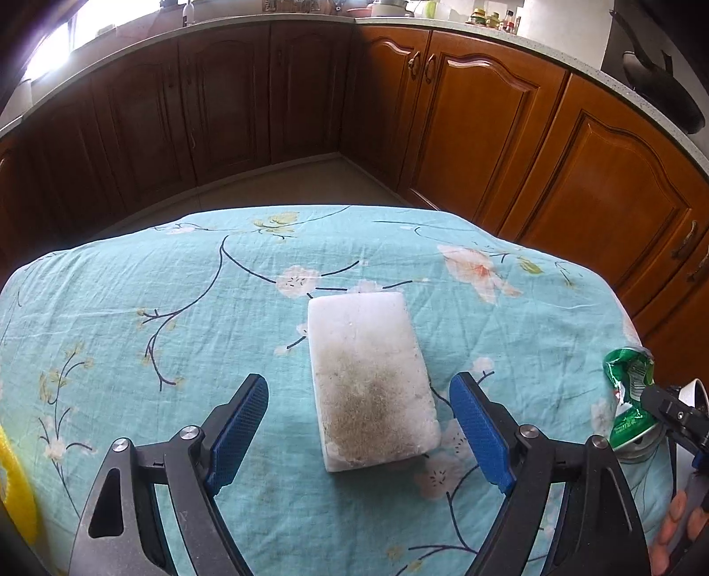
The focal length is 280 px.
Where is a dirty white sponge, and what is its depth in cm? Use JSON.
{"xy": [375, 406], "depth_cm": 9.4}
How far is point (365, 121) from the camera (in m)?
0.963
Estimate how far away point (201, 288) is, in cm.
15.3
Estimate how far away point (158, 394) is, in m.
0.111
